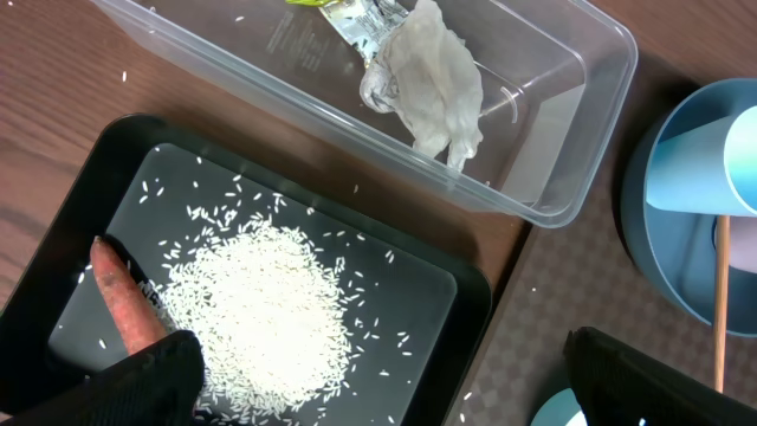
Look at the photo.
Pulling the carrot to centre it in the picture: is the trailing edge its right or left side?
Left

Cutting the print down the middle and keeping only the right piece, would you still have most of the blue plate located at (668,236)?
Yes

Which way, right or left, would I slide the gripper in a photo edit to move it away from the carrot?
Right

